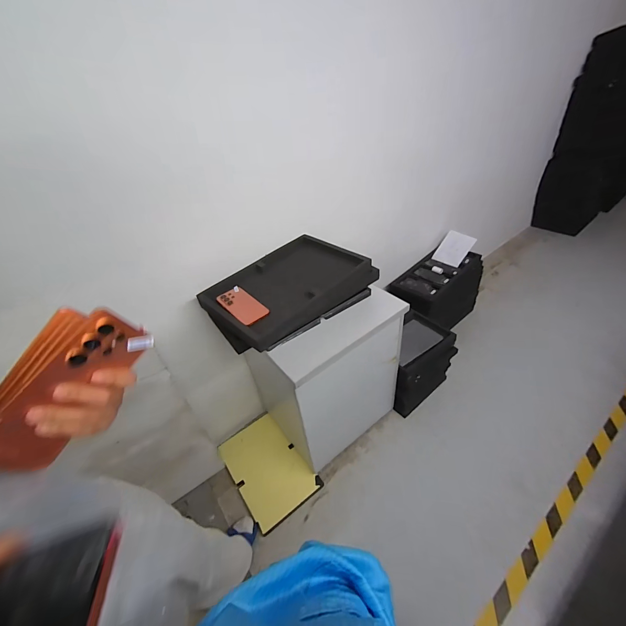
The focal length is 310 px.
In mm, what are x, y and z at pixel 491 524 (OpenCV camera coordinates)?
(590, 698, 1016)

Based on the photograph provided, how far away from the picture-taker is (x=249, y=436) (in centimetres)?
133.1

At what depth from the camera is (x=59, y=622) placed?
0.34 meters

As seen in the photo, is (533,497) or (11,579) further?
(533,497)

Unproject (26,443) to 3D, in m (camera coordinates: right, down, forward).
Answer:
(-0.292, 0.133, 0.313)

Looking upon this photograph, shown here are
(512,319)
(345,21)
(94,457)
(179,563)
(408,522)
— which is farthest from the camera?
(345,21)

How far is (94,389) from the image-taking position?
0.34 metres

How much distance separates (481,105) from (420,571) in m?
2.63

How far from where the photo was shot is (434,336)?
1.27 meters

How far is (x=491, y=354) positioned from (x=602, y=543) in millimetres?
834

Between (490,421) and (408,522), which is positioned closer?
(408,522)

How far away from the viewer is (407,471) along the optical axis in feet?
3.75

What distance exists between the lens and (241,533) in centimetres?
104.0

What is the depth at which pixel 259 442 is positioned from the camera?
51.66 inches

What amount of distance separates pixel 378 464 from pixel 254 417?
0.57 metres

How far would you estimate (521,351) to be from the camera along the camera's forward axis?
164.2 cm

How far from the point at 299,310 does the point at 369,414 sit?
2.282 ft

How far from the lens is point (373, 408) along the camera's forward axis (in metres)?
1.24

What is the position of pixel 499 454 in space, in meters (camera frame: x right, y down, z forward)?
(0.724, 0.548, 1.191)

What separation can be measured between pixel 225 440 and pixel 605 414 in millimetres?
1589

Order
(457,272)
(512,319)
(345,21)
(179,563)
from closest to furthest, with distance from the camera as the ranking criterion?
(179,563)
(457,272)
(512,319)
(345,21)

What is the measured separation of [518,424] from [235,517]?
48.44 inches

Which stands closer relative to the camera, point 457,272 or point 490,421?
point 490,421
